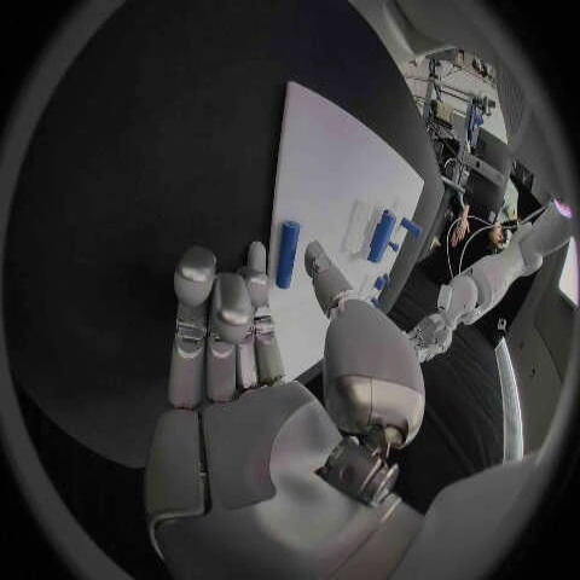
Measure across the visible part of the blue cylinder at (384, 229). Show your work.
Physical span: about 6.2 cm
Edge pixels: (372, 262), (391, 212)
Span in the image = sqrt((391 - 372)^2 + (262 - 212)^2) = 53 px
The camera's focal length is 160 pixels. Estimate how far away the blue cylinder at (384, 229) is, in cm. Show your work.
Distance = focal length * physical span / span in the image = 160 * 6.2 / 53 = 18.7 cm
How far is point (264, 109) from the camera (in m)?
0.08
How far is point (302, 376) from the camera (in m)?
0.40
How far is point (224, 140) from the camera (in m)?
0.08
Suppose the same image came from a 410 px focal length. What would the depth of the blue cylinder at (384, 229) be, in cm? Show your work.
Distance = focal length * physical span / span in the image = 410 * 6.2 / 53 = 48.0 cm
